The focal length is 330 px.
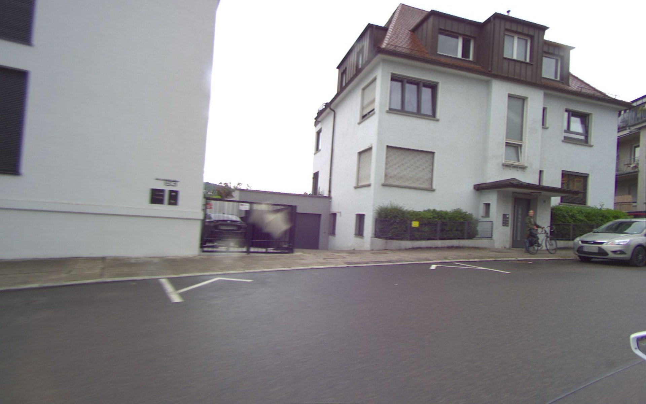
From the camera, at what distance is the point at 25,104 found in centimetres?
758

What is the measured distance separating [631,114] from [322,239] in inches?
973

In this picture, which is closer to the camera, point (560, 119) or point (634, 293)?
point (634, 293)

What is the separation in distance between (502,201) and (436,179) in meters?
2.97

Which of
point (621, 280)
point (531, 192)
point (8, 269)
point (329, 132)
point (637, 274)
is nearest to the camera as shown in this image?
point (8, 269)

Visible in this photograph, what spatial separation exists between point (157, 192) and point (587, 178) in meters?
19.7

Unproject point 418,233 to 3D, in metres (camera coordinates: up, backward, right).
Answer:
(-1.14, -13.43, 3.77)

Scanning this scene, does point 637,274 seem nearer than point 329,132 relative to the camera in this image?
Yes

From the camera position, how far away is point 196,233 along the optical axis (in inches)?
369

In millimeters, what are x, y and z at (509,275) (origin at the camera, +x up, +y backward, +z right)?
(-1598, -7734, 4290)

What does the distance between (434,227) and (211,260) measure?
9.05 metres

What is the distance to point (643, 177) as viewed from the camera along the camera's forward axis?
73.6ft

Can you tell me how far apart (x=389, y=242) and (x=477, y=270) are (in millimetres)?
4676

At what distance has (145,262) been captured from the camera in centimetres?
771

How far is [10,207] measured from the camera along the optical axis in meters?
7.52

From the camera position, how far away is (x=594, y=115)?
1719 centimetres

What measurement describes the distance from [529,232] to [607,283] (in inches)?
232

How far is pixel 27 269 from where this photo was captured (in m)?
6.42

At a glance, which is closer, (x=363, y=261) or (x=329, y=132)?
(x=363, y=261)

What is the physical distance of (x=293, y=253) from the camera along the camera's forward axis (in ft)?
33.6

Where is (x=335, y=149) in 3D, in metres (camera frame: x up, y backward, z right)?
(3.04, -19.25, 0.60)

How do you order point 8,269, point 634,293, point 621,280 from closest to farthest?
point 634,293 → point 8,269 → point 621,280

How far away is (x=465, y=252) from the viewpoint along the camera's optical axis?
11.4 m
